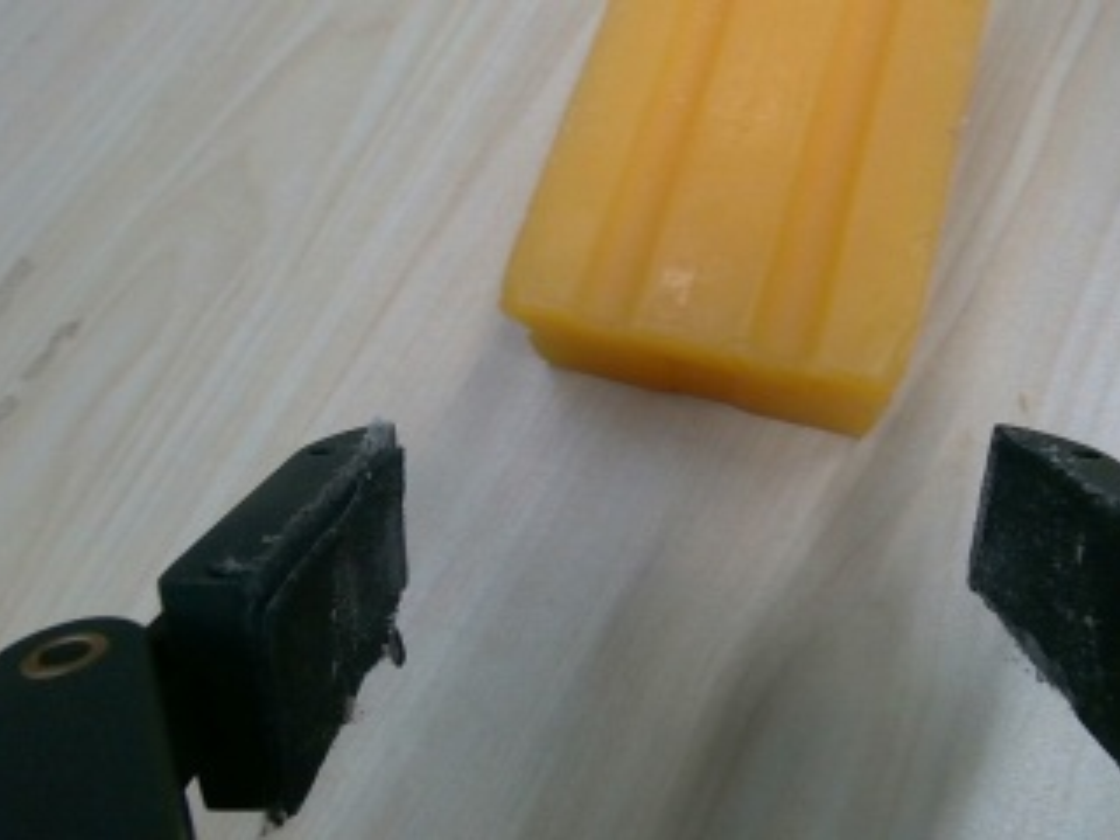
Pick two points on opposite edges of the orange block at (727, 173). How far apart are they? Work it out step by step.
Actual span ≈ 6.9 cm
Edges: (556, 133), (938, 223)
Span in pixels = √((938 - 556)² + (223 - 133)²) = 392 px
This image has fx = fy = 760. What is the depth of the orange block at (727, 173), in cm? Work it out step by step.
Depth = focal length · actual span / span in pixels = 760 · 6.9 / 392 = 13.4 cm
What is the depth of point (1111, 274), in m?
0.149
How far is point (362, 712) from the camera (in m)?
0.147
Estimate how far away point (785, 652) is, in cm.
13.8
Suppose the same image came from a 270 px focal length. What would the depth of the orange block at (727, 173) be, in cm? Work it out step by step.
Depth = focal length · actual span / span in pixels = 270 · 6.9 / 392 = 4.8 cm
